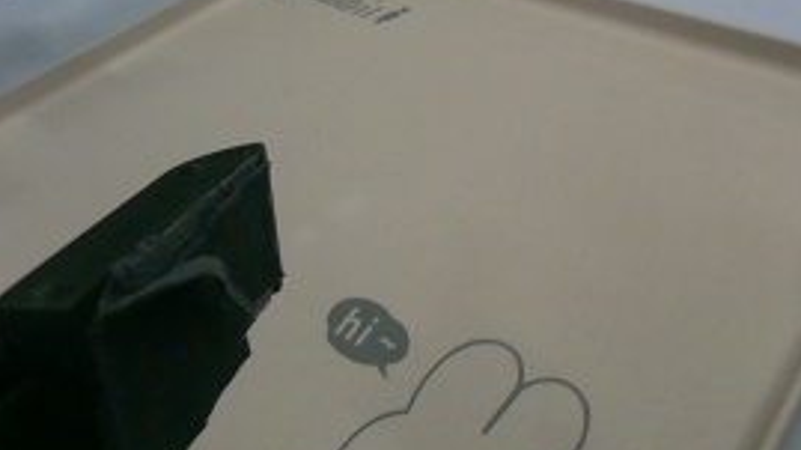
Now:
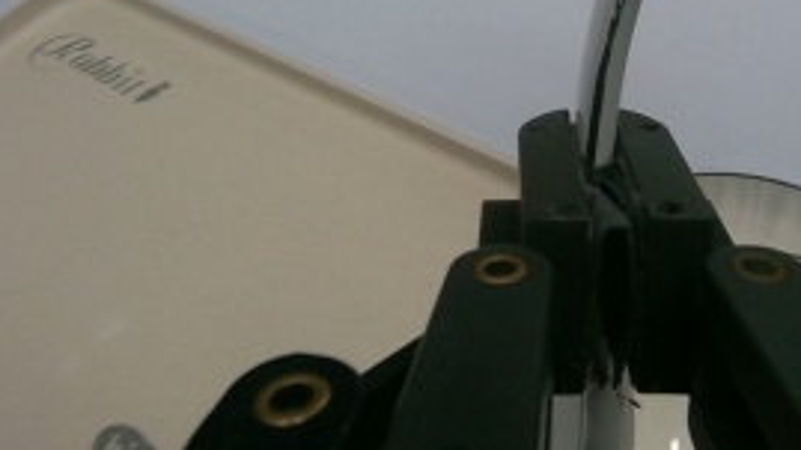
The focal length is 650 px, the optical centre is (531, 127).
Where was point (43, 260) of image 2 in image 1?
[277, 144]
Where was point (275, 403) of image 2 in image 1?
on the gripper
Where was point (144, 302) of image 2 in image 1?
[387, 183]
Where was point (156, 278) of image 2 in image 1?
[400, 162]
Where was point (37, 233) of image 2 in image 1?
[272, 123]
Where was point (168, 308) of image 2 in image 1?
[414, 189]
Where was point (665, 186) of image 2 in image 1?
on the gripper
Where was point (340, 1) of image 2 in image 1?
out of view
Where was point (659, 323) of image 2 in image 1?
on the gripper
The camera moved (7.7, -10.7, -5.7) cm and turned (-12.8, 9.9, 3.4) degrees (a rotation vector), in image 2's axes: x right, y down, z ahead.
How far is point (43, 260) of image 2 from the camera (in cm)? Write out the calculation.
Match in image 1: (277, 144)
Lens distortion: small
Without the rotation = (277, 144) rotated by (12.8, -9.9, -3.4) degrees = (127, 12)
Parallax in y = 12 − 260 = -248 px
Pixels from centre = 12 − 127 = -115 px
Depth = (focal length × move down − pixels from centre × move ahead) / parallax = (650 × (-10.7) − (-115) × (-5.7)) / (-248) = (-6955 − 655.5) / (-248) = -7610.5 / (-248) = 30.7 cm
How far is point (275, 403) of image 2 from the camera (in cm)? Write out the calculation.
Match in image 1: it moves with the camera, so can't triangulate
Depth ≈ 5.7 cm
